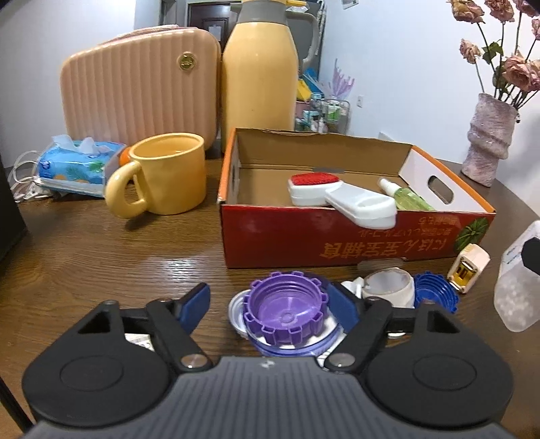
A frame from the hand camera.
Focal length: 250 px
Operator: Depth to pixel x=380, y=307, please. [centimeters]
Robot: 9
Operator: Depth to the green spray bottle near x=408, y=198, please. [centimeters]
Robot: 31
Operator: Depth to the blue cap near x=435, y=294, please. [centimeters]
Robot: 20
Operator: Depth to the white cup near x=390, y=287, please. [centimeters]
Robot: 18
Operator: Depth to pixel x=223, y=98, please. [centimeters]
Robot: 39
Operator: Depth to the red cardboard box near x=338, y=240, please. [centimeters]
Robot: 22
